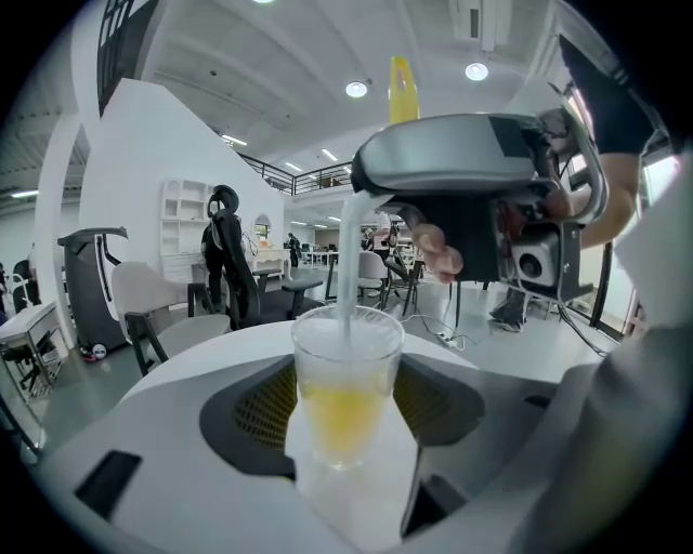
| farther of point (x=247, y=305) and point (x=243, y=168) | Point (x=243, y=168). |
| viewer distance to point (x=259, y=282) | 1.2 metres. |
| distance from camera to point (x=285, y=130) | 4.8 metres. |
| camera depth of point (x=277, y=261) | 3.4 metres. |
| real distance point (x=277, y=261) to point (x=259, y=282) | 2.4 metres. |
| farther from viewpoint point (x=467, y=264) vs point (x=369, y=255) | Point (x=369, y=255). |
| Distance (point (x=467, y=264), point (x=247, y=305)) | 0.9 metres. |
